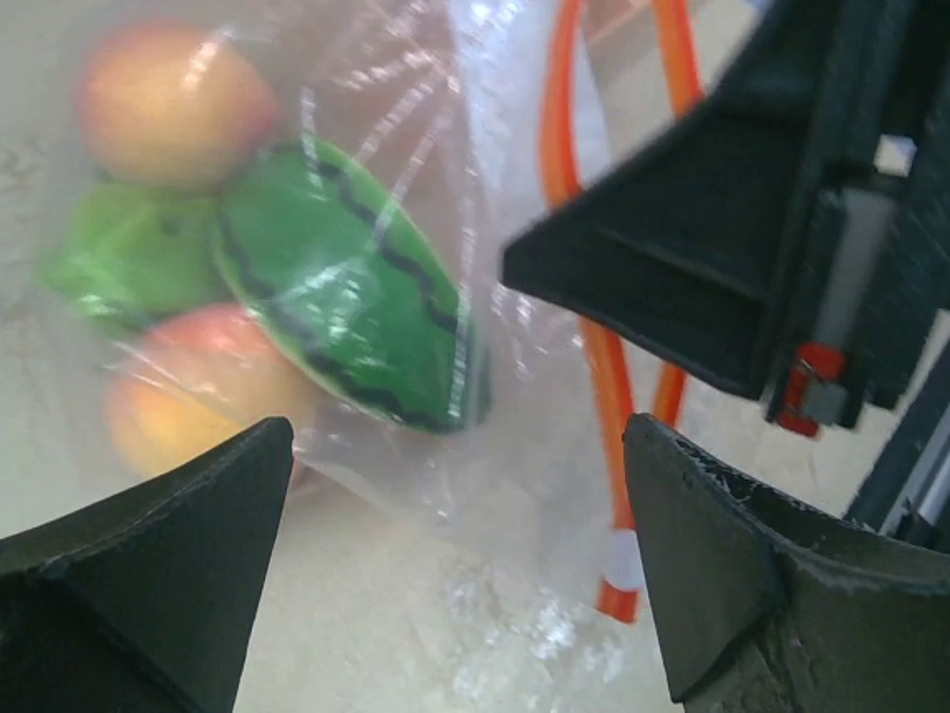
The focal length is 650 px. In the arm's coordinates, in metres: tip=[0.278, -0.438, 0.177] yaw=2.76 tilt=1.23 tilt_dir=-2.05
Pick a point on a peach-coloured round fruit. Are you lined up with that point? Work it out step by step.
Peach-coloured round fruit: at (173, 106)
Spot straight below the gripper: (382, 502)
Gap right in the picture ≈ -0.097 m
Gap up in the picture ≈ 0.136 m
Picture right, in the arm's axes = (cos(yaw), sin(yaw)) = (cos(2.76), sin(2.76)) = (-0.928, 0.372)
Picture up, in the arm's axes = (-sin(yaw), cos(yaw)) = (-0.372, -0.928)
Move = gap right * picture right + gap up * picture up = -0.097 * (-0.928, 0.372) + 0.136 * (-0.372, -0.928) = (0.039, -0.162) m
Target = tip + move = (0.278, -0.438) + (0.039, -0.162) = (0.317, -0.600) m
Length of the move = sqrt(0.039^2 + (-0.162)^2) = 0.167 m
Lined up (within 0.02 m)? 0.167 >= 0.02, so no
